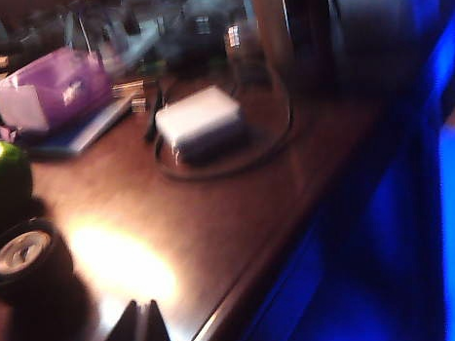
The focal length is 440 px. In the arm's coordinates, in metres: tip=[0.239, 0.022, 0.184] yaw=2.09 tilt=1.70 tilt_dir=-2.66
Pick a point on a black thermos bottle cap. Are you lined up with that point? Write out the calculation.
Black thermos bottle cap: pixel (23, 261)
Going straight down, the gripper lands: below the picture
Error right in the picture ≈ -0.145 m
Error up in the picture ≈ 0.179 m
Picture right, in the arm's axes = (cos(yaw), sin(yaw)) = (cos(2.09), sin(2.09)) = (-0.496, 0.868)
Picture up, in the arm's axes = (-sin(yaw), cos(yaw)) = (-0.868, -0.496)
Move = error right * picture right + error up * picture up = -0.145 * (-0.496, 0.868) + 0.179 * (-0.868, -0.496) = (-0.083, -0.215) m
Target = tip + move = (0.239, 0.022) + (-0.083, -0.215) = (0.156, -0.193) m
Length of the move = sqrt((-0.083)^2 + (-0.215)^2) = 0.230 m
Lined up (within 0.02 m)? 0.230 >= 0.02, so no
